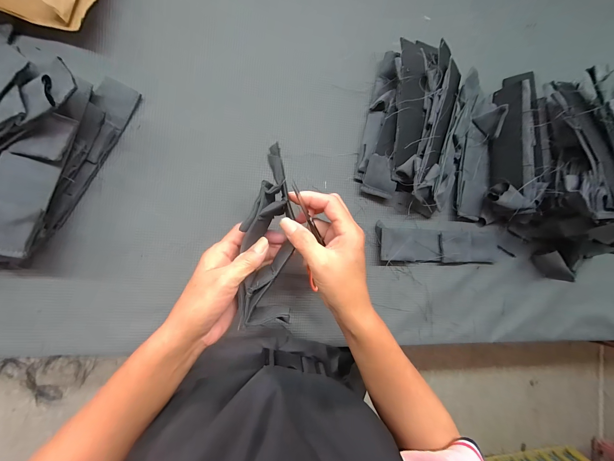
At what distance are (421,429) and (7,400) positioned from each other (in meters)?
1.643

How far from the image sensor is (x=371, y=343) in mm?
242

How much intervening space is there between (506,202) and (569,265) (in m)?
0.157

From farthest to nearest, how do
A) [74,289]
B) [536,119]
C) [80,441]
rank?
[536,119] → [74,289] → [80,441]

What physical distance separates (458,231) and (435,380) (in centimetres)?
125.5

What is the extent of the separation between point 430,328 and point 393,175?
0.237m

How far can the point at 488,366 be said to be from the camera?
4.349 ft

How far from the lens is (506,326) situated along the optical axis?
1.396 feet

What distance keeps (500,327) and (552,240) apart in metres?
0.163

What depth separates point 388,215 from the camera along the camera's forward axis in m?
0.382

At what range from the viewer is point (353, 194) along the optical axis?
37.4cm

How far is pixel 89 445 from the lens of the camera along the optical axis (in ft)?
0.669

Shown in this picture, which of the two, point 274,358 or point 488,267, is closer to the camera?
point 274,358

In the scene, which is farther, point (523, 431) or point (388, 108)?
point (523, 431)

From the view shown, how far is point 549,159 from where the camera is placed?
0.374 meters

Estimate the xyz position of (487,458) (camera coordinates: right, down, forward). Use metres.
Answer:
(0.928, 1.172, 1.331)

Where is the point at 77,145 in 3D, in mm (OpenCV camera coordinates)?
(-255, -94, 287)

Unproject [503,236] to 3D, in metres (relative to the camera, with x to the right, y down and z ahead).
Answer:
(0.316, 0.009, 0.417)

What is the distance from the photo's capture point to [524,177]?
380 millimetres

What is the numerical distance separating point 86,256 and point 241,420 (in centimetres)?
29.0

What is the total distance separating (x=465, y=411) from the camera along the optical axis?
132.2cm

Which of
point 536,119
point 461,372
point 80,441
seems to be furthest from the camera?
point 461,372

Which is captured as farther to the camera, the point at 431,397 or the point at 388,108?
the point at 388,108
